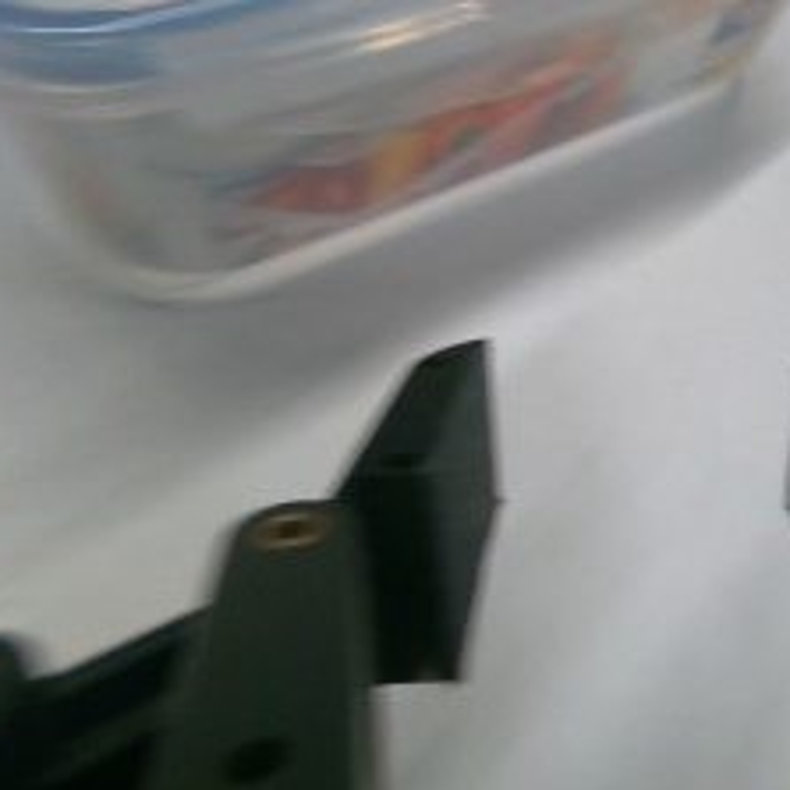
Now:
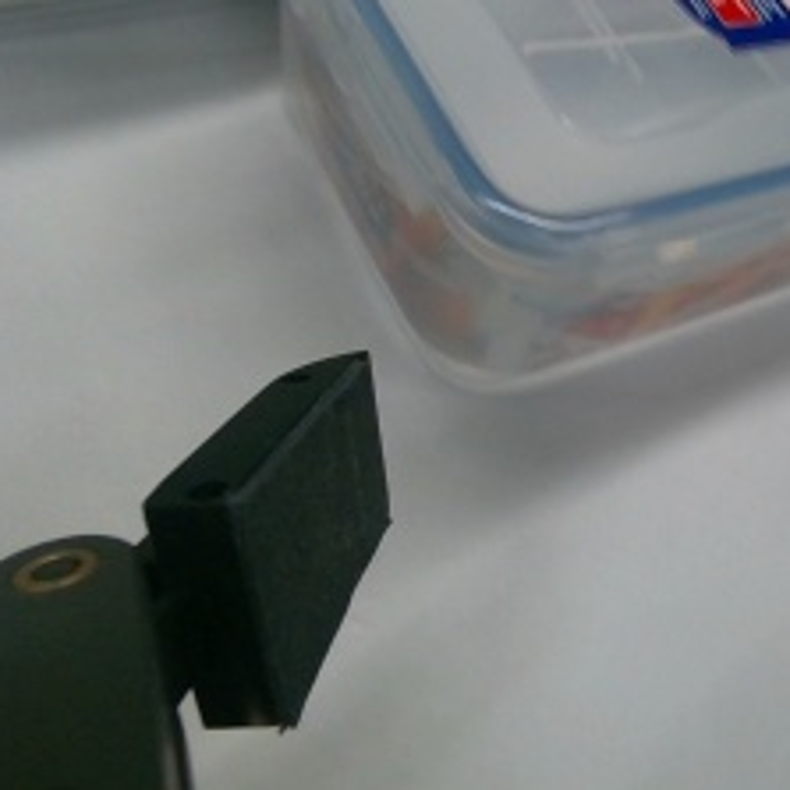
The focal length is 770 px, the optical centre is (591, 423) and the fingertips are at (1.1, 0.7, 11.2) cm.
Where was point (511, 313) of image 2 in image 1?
[154, 187]
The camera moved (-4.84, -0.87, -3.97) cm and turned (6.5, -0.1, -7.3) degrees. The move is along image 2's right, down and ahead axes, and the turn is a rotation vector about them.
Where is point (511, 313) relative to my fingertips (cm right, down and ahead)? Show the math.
Match in image 1: (154, 187)
Lens distortion: small
Corrected for the turn = (154, 187) rotated by (-6.5, 0.1, 7.3) degrees = (196, 229)
Parallax in x = 196 - 511 = -315 px
Pixels from centre = 196 - 591 = -395 px
Depth = (focal length * move right - pixels from centre * move ahead) / parallax = (770 * (-4.84) - (-395) * (-3.97)) / (-315) = (-3726.8 - 1568.15) / (-315) = -5294.95 / (-315) = 16.8 cm
Right of the camera = (x - centre x) * depth / focal length = (511 - 591) * 16.8 / 770 = -1.7 cm
Down from the camera = (y - centre y) * depth / focal length = (313 - 423) * 16.8 / 770 = -2.4 cm
From the fingertips = (right, down, depth) - fingertips = (-1.7, -2.4, 16.8) - (1.1, 0.7, 11.2) = (-2.8, -3.1, 5.6) cm
If I closed now, would that point be between the fingertips? no
